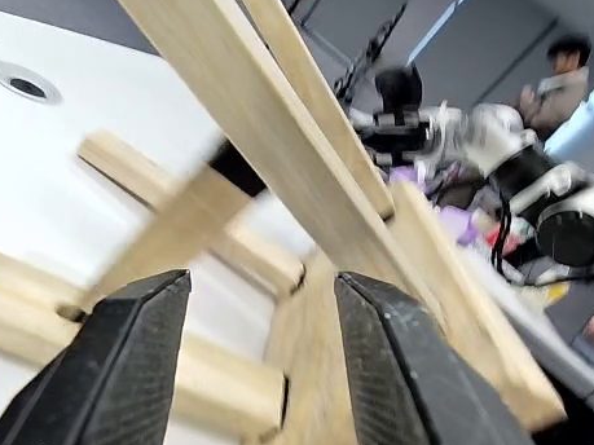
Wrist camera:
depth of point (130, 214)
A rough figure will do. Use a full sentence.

The depth of point (130, 214) is 32 centimetres.

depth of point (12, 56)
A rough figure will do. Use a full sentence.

The depth of point (12, 56) is 40 centimetres.

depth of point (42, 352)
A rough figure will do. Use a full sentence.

The depth of point (42, 352) is 17 centimetres.

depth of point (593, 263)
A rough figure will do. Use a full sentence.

The depth of point (593, 263) is 40 centimetres.

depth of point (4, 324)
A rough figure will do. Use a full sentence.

The depth of point (4, 324) is 16 centimetres.

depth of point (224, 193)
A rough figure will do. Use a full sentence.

The depth of point (224, 193) is 14 centimetres.

